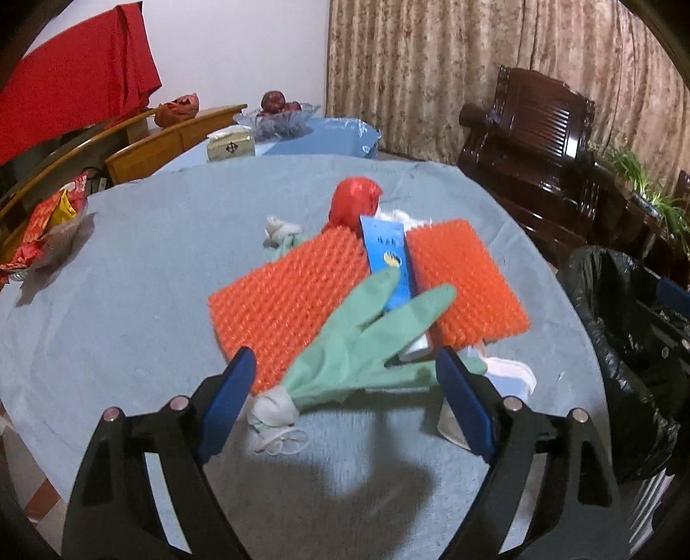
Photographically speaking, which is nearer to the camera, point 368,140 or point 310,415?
point 310,415

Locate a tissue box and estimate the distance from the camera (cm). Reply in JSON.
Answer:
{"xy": [231, 144], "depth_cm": 51.8}

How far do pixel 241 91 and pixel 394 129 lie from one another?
1307 millimetres

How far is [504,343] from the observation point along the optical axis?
19.8 centimetres

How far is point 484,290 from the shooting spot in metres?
0.177

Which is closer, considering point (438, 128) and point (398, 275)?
point (398, 275)

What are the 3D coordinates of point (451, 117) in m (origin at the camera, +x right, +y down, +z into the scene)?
(0.830, -1.312, 1.684)

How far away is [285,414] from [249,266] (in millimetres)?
174

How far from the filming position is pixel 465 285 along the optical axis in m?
0.183

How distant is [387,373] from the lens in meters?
0.144

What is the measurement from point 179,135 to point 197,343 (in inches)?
50.20

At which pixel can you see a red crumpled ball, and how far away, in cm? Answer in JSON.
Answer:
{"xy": [354, 203], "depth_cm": 23.8}

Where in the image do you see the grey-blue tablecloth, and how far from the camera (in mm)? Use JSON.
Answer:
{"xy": [130, 302], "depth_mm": 230}

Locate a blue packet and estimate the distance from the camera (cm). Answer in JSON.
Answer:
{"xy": [388, 254], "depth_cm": 23.0}

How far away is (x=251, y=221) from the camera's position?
0.339 metres

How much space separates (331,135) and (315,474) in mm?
797

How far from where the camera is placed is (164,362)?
0.599 feet

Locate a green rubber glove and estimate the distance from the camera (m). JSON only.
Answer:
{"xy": [371, 345], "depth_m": 0.153}

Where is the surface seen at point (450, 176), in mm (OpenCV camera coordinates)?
(193, -198, 441)

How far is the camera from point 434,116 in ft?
5.758

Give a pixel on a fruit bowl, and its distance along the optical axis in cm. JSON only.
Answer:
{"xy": [279, 118], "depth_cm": 59.8}

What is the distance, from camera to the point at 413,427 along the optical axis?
0.512 feet

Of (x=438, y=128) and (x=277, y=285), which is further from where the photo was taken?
(x=438, y=128)
